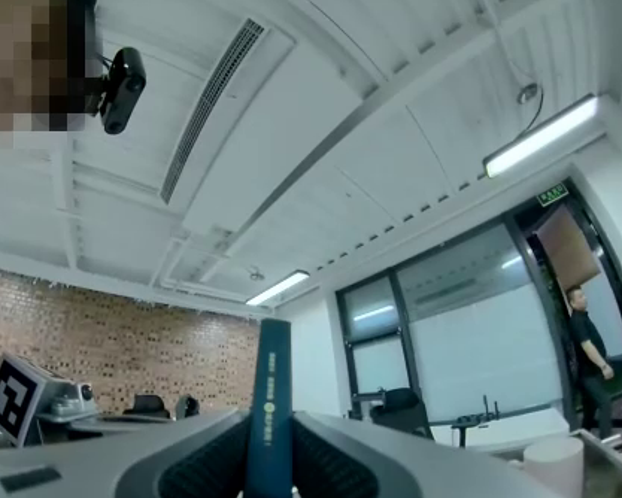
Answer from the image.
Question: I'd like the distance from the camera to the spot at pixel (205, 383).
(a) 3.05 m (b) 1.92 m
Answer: (a)

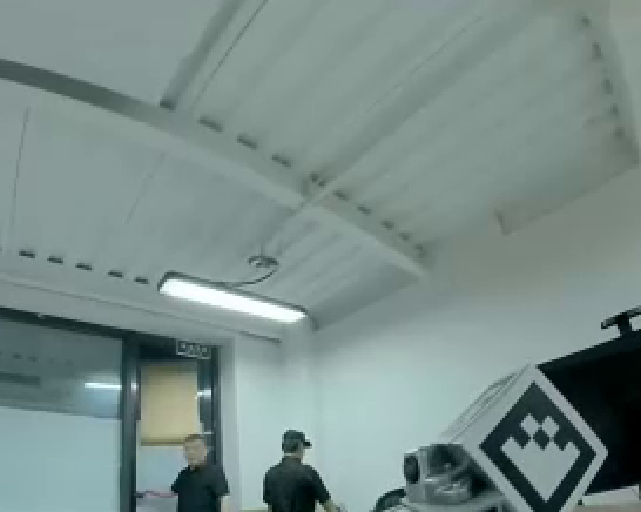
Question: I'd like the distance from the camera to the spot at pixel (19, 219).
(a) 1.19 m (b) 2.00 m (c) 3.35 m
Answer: (b)

